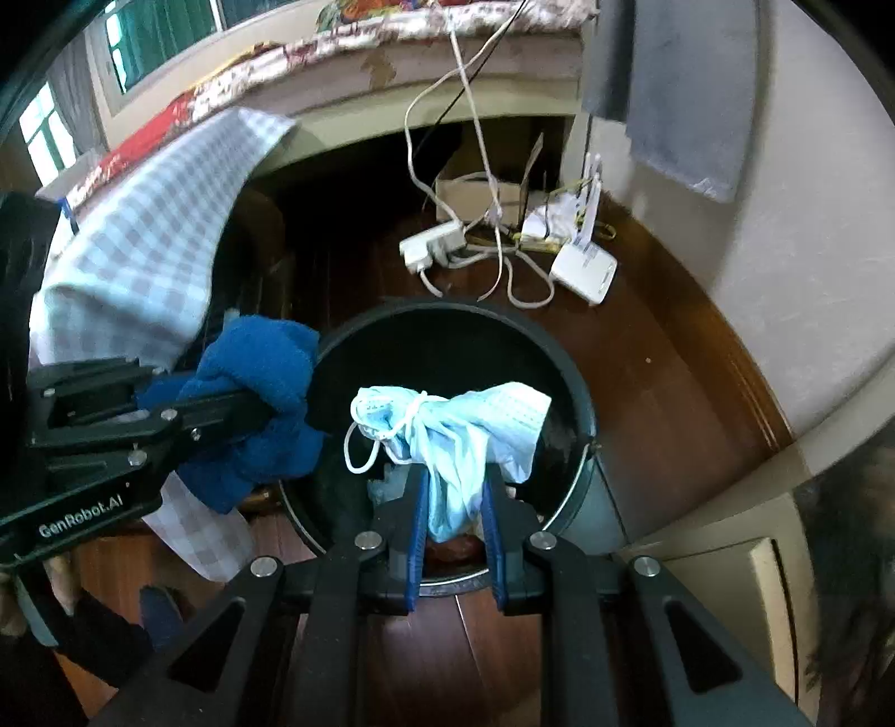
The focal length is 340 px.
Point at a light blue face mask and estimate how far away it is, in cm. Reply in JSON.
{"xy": [455, 435], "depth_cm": 11.9}
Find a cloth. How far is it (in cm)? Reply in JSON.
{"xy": [225, 473], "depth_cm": 13.5}
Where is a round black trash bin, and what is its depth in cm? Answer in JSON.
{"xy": [436, 347], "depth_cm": 34.6}
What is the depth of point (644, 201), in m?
0.576
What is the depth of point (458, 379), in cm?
38.5
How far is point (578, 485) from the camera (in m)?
0.206
